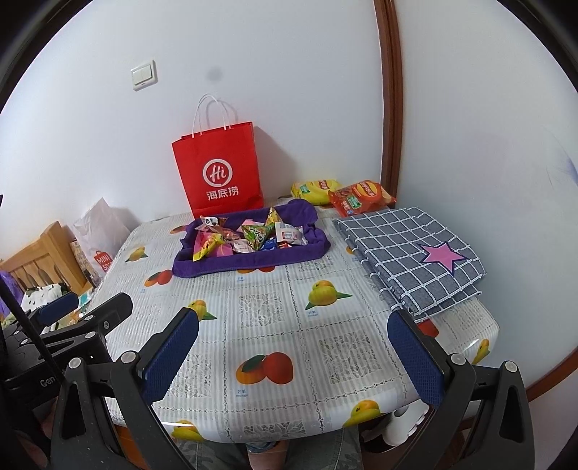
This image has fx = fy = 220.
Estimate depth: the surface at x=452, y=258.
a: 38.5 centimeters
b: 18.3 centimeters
a: 38.5 centimeters
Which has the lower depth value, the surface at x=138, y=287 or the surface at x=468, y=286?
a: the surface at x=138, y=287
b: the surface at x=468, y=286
b: the surface at x=468, y=286
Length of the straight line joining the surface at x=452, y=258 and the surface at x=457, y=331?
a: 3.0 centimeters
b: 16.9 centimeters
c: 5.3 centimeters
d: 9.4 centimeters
b: 16.9 centimeters
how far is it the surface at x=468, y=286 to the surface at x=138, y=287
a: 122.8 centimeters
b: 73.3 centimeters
b: 73.3 centimeters
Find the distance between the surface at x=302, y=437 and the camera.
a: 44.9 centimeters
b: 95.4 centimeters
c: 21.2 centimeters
c: 21.2 centimeters
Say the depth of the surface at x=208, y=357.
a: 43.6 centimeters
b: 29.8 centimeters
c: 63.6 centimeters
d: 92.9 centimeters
b: 29.8 centimeters
